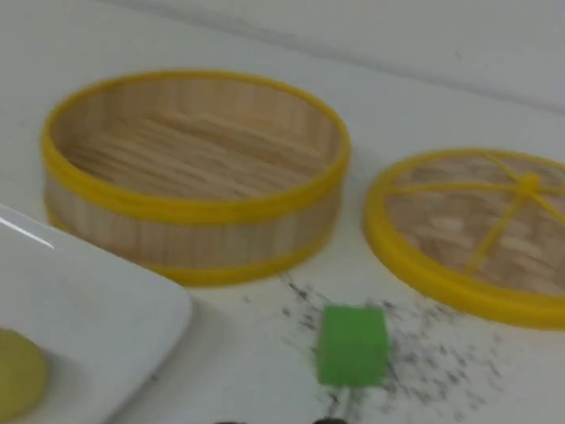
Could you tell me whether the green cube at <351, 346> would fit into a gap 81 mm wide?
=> yep
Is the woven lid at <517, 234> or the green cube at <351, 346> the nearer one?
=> the green cube
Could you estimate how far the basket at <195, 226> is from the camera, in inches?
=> 17.6 in
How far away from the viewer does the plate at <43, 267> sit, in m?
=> 0.472 m
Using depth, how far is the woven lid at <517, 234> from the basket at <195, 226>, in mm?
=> 222 mm
